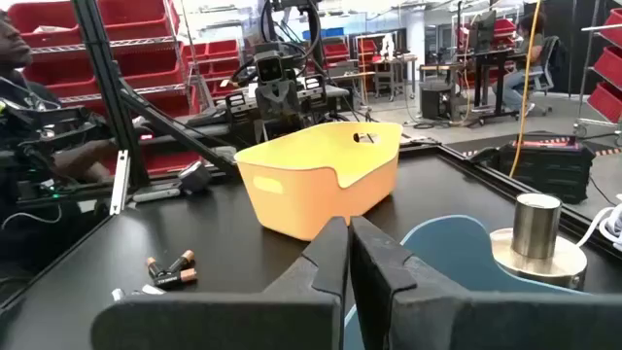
Q: left or right to line up w/ the black-and-copper Duracell battery @ x=182, y=262?
A: left
Q: How far ahead of the fingertips, in the direction they point, is the black-and-copper Duracell battery @ x=182, y=262 (centimetres)?
A: 26.8 centimetres
